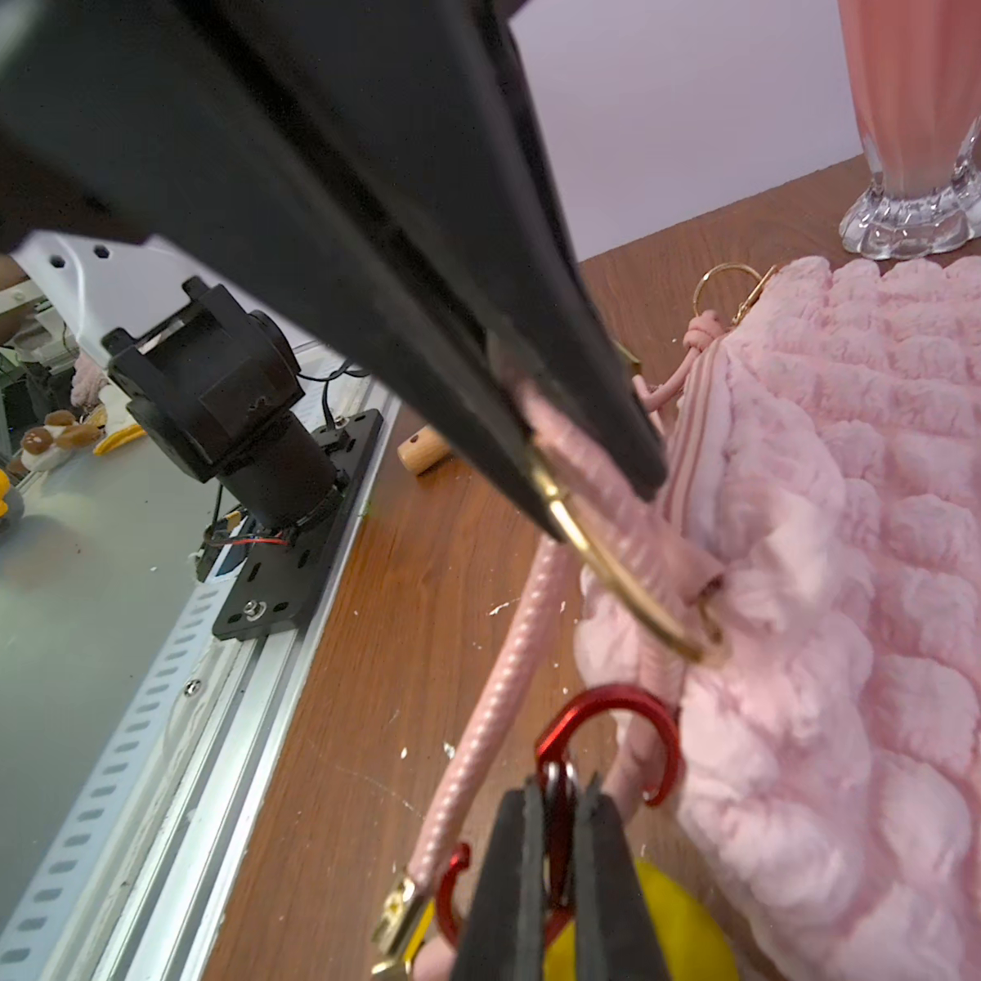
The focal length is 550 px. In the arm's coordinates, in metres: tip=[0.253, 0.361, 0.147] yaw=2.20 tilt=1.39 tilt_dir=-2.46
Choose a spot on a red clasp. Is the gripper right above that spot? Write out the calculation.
Red clasp: at (615, 696)
Spot straight below the gripper: (539, 804)
Offset right in the image ~ 0.017 m
Offset up in the image ~ 0.013 m
Image right, in the arm's axes = (cos(yaw), sin(yaw)) = (cos(2.20), sin(2.20)) = (-0.589, 0.808)
Image up, in the arm's axes = (-sin(yaw), cos(yaw)) = (-0.808, -0.589)
Move = offset right * image right + offset up * image up = 0.017 * (-0.589, 0.808) + 0.013 * (-0.808, -0.589) = (-0.021, 0.006) m
Target = tip + move = (0.253, 0.361) + (-0.021, 0.006) = (0.232, 0.367) m
Length of the move = sqrt((-0.021)**2 + 0.006**2) = 0.022 m
Lined up (within 0.02 m)? 0.022 >= 0.02, so no
